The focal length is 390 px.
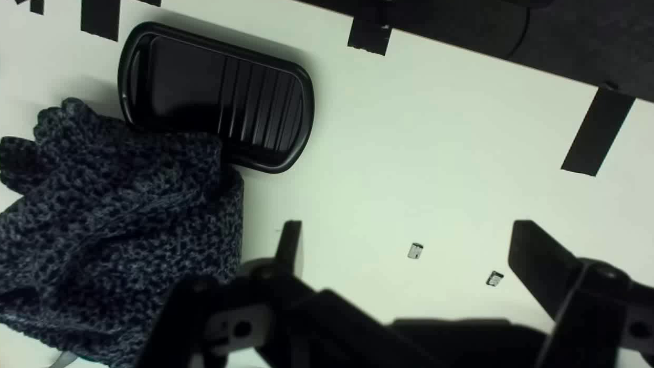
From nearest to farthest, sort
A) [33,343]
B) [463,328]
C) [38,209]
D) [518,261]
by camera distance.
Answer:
1. [463,328]
2. [518,261]
3. [38,209]
4. [33,343]

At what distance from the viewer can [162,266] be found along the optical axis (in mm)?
437

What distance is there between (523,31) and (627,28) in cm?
29.3

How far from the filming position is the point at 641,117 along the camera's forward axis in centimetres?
49.6

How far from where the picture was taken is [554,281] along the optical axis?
12.8cm

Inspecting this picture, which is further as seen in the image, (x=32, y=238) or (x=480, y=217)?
(x=480, y=217)

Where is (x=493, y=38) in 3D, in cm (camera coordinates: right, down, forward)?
(51.0, -44.7, 117.5)

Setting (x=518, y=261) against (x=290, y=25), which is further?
(x=290, y=25)

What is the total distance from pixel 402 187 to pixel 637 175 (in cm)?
31.8

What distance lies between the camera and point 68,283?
1.451ft

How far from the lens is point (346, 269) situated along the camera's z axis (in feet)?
2.036

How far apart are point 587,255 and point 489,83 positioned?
1.019 ft

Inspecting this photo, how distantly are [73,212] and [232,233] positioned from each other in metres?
0.176

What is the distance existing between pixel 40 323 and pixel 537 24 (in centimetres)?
135.7

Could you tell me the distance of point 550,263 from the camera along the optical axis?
12.8cm

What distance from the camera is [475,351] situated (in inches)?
3.39

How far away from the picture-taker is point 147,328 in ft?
1.525

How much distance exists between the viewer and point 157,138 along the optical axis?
450 mm

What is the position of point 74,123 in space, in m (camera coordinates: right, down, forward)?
(-0.324, -0.077, 0.497)

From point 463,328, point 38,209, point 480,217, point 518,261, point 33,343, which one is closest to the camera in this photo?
point 463,328

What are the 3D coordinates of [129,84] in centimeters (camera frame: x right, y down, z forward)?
(-25.7, -12.9, 50.3)

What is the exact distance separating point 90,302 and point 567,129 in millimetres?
629

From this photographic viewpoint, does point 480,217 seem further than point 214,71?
Yes
